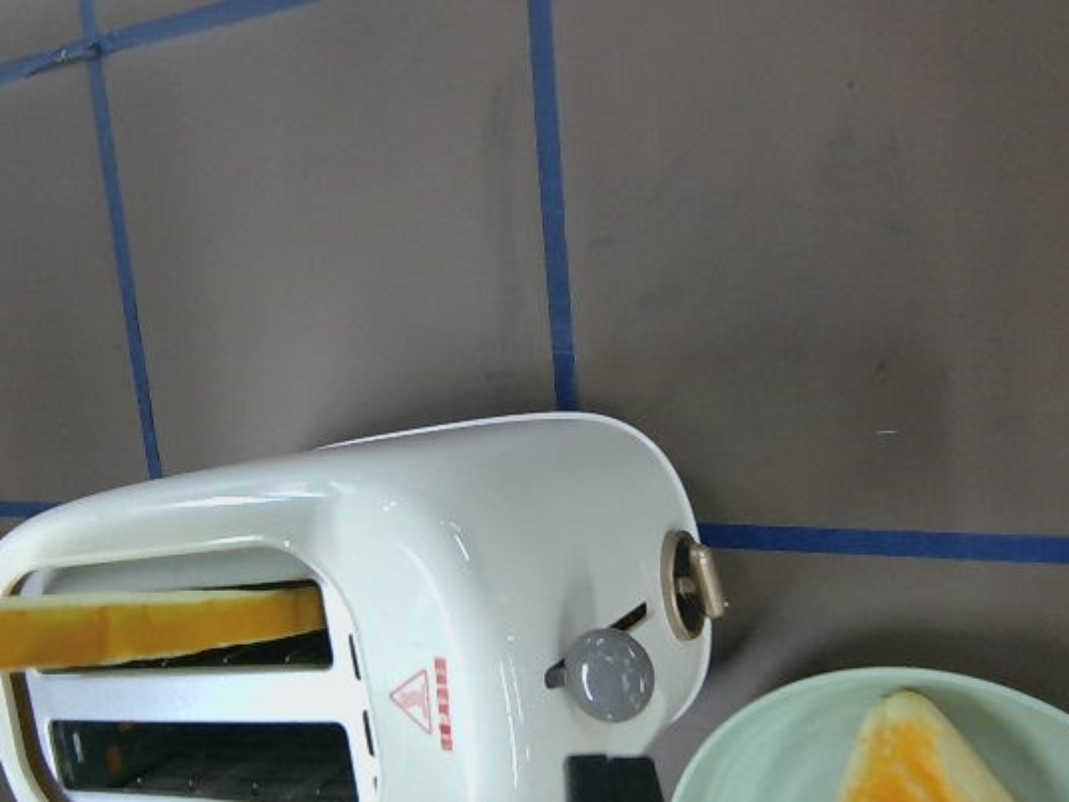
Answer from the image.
If I poke the green plate at (x=756, y=797) on its left side, will it slide toward the centre of the photo?
[a] no
[b] yes
-> a
Which side edge of the frame is the green plate at (x=756, y=797) closest to: left or right?
[a] right
[b] left
-> a
